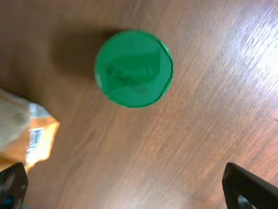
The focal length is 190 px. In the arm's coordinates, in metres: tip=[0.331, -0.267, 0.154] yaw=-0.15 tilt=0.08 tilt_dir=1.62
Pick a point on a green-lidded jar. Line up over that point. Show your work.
Green-lidded jar: pixel (133, 68)
Going straight down, the gripper lands at: (129, 87)
Error right in the picture ~ 0.004 m
Error up in the picture ~ 0.039 m
Picture right, in the arm's axes = (cos(yaw), sin(yaw)) = (cos(-0.15), sin(-0.15)) = (0.989, -0.149)
Picture up, in the arm's axes = (-sin(yaw), cos(yaw)) = (0.149, 0.989)
Move = error right * picture right + error up * picture up = 0.004 * (0.989, -0.149) + 0.039 * (0.149, 0.989) = (0.010, 0.038) m
Target = tip + move = (0.331, -0.267) + (0.010, 0.038) = (0.341, -0.229) m
Distance to move = sqrt(0.010**2 + 0.038**2) = 0.039 m
Already lined up (within 0.02 m)? 0.039 >= 0.02, so no
